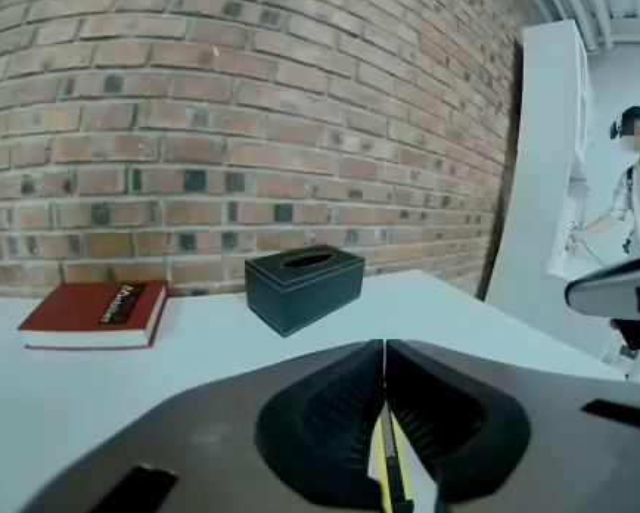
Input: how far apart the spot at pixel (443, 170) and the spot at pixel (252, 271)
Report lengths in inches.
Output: 24.4
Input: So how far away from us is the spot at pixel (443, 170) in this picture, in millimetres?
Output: 600
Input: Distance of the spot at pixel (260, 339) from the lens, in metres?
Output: 0.354
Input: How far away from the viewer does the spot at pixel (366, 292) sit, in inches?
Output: 20.1
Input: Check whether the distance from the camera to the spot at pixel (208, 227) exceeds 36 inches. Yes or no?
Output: no
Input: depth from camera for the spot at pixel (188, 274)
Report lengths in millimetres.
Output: 450
